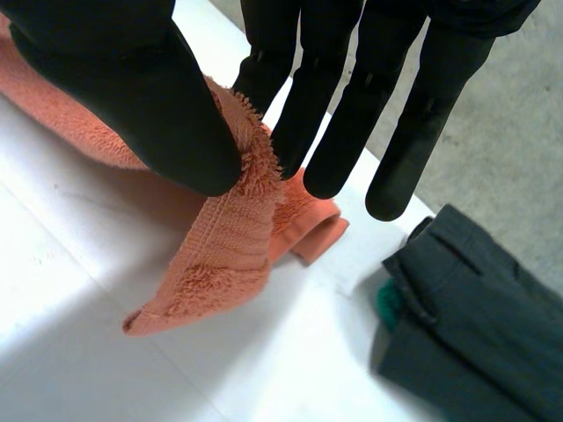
The distance from the camera to the dark charcoal folded garment at pixel (475,324) is 23.6 cm.
The surface at (416,367) lies at roughly 24.6 cm from the camera.
Measured from the camera, the surface at (52,368) is 15.4 cm away.
The direct distance between the dark charcoal folded garment at pixel (475,324) and the surface at (476,127) works out to 42.2 cm.
Measured in 3D, the distance from the surface at (416,367) to the surface at (422,115) is 20.0 cm.
Of the surface at (135,258) and the surface at (422,115), the camera is farther from the surface at (135,258).
